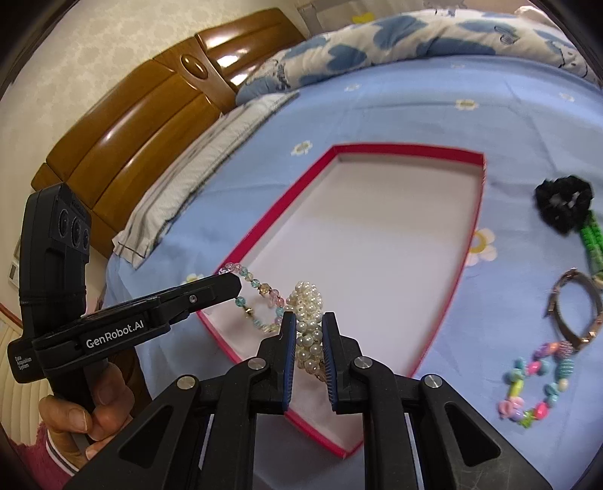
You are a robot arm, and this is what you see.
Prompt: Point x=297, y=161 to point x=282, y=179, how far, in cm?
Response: About 4.9 cm

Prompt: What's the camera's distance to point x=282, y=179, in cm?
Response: About 35.7 cm

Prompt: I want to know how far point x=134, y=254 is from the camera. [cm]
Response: About 47.8 cm

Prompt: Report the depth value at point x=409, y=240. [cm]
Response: About 19.0 cm

